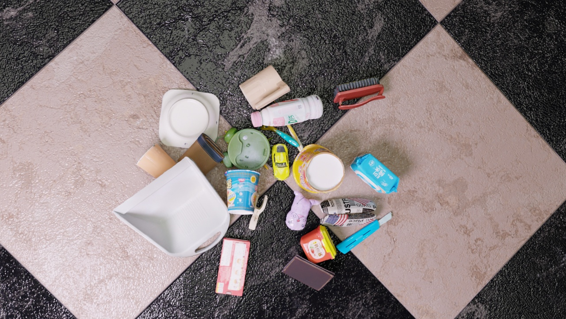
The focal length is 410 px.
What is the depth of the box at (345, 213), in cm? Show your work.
Edges: (321, 209), (375, 209)
Physical size across the line of sight ≈ 15.6 cm
Size in pixels = 375 - 321 = 54 px
Distance = focal length * physical size / size in pixels = 410 * 15.6 / 54 = 118.4 cm
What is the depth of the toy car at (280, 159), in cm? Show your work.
Edges: (278, 143), (282, 180)
Physical size across the line of sight ≈ 10.5 cm
Size in pixels = sqrt((282 - 278)^2 + (180 - 143)^2) = 37 px
Distance = focal length * physical size / size in pixels = 410 * 10.5 / 37 = 116.4 cm
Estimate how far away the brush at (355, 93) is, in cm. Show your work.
Edges: (333, 99), (383, 88)
Physical size across the line of sight ≈ 14.7 cm
Size in pixels = sqrt((383 - 333)^2 + (99 - 88)^2) = 51 px
Distance = focal length * physical size / size in pixels = 410 * 14.7 / 51 = 118.2 cm
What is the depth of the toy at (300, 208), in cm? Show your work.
Edges: (305, 197), (290, 229)
Physical size across the line of sight ≈ 10.0 cm
Size in pixels = sqrt((305 - 290)^2 + (229 - 197)^2) = 35 px
Distance = focal length * physical size / size in pixels = 410 * 10.0 / 35 = 117.1 cm
